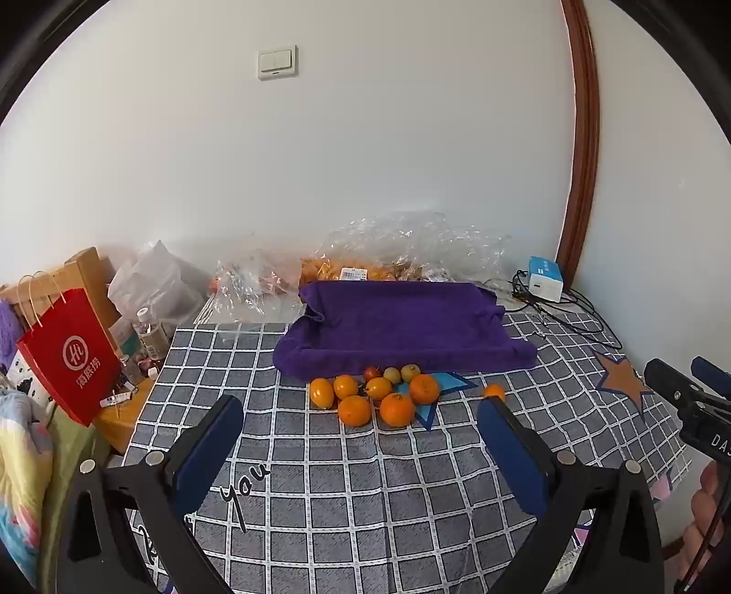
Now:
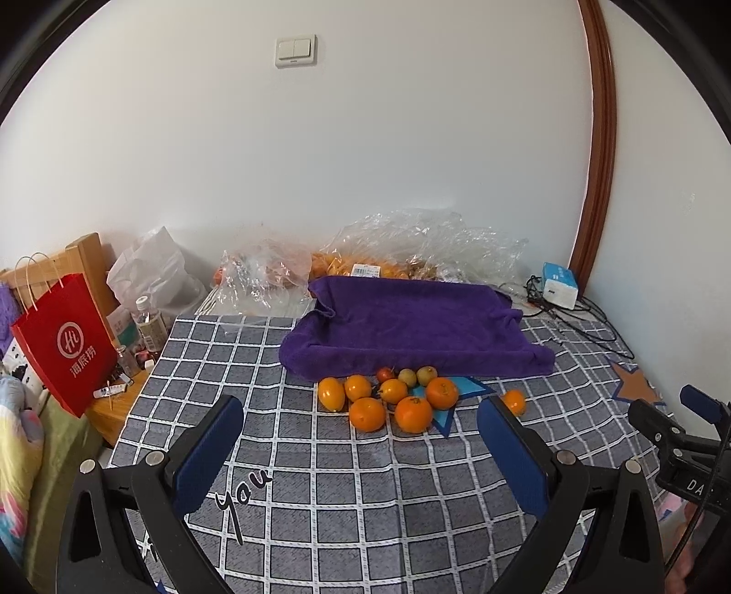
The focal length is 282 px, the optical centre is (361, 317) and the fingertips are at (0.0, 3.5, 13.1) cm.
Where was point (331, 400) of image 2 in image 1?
[321, 398]
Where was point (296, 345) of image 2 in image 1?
[289, 349]
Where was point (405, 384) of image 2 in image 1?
[390, 382]
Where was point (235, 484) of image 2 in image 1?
[237, 477]
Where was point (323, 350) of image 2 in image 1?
[314, 353]
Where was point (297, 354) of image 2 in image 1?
[290, 357]
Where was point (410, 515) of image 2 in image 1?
[394, 501]
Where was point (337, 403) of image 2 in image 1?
[327, 401]
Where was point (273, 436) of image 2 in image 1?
[270, 433]
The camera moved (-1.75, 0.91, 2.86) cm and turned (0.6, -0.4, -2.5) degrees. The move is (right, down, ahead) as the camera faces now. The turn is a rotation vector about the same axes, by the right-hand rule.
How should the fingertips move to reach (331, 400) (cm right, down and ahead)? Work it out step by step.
In image 1: (321, 398)
Lens distortion: too large to triangulate
Depth ≈ 30.8 cm
Right of the camera ≈ -3.3 cm
Down from the camera ≈ 9.4 cm
From the fingertips = (right, down, depth) - fingertips = (-3.3, 9.4, 30.8) - (0.0, 3.5, 13.1) = (-3.3, 5.9, 17.7) cm
Would the fingertips close on that exact spot? no
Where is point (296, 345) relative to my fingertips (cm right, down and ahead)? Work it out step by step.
In image 1: (289, 349)
Lens distortion: small
Without the rotation = (289, 349) rotated by (-0.6, 0.4, 2.5) degrees = (290, 349)
Disparity in x = 290 - 296 = -6 px, too small to triangulate
Depth ≈ 34.5 cm
Right of the camera ≈ -8.1 cm
Down from the camera ≈ 3.5 cm
From the fingertips = (right, down, depth) - fingertips = (-8.1, 3.5, 34.5) - (0.0, 3.5, 13.1) = (-8.1, 0.0, 21.4) cm
Would the fingertips close on that exact spot? no
